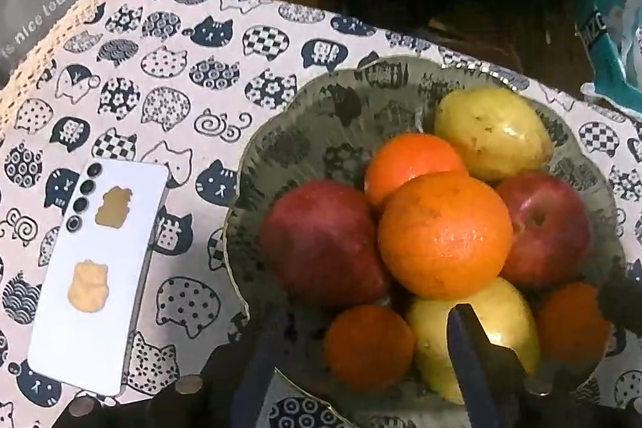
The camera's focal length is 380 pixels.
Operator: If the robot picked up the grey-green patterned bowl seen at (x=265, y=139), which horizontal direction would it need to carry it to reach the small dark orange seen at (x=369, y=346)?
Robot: Right
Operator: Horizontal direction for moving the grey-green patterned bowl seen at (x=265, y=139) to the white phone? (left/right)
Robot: Left
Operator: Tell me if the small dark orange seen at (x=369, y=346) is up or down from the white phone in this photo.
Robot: Down
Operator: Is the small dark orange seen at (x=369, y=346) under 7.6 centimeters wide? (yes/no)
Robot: Yes
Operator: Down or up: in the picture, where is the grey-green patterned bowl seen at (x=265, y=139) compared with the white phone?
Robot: Up
